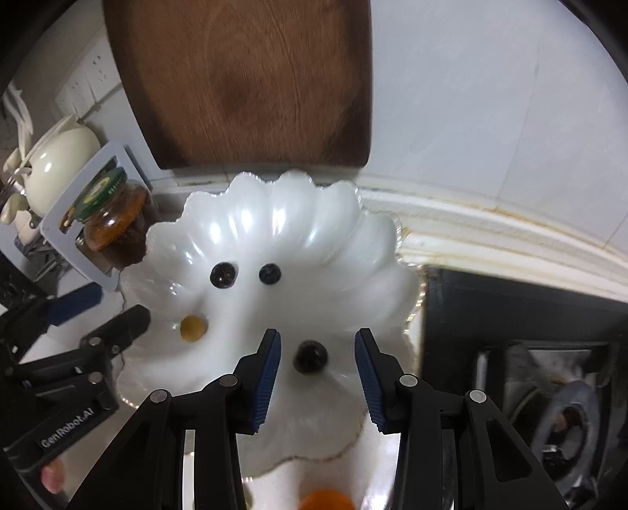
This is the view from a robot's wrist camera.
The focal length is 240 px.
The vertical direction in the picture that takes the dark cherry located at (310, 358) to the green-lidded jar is up.
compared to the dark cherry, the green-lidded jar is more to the left in this shot.
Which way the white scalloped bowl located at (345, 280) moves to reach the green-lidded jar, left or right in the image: left.
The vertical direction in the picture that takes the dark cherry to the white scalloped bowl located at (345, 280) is up.
